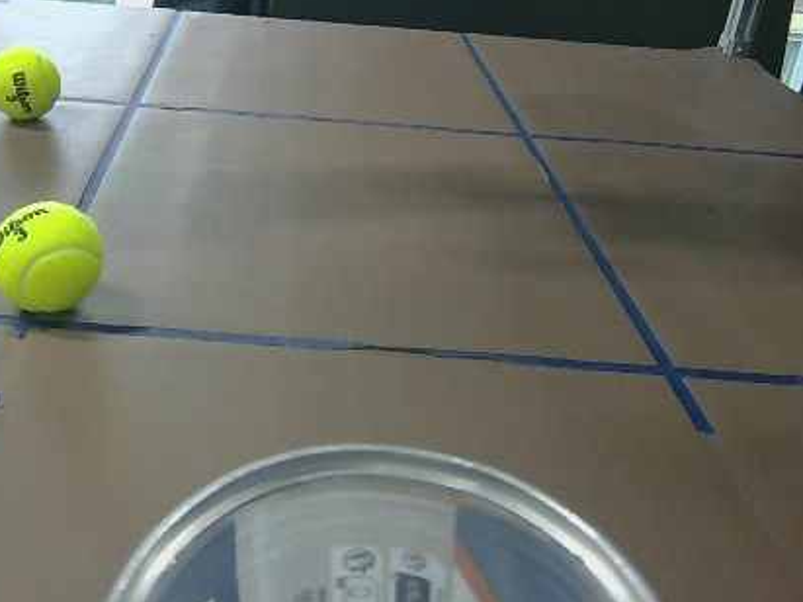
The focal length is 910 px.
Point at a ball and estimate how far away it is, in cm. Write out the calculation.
Location: (47, 247)
Edges: (45, 202), (45, 311)
Apparent size = 311 - 202 = 109 px
Real size ~ 6.6 cm
Depth = focal length * real size / apparent size = 910 * 6.6 / 109 = 55.1 cm
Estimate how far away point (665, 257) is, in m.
0.705
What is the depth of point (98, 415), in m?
0.483
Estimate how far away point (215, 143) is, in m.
0.840
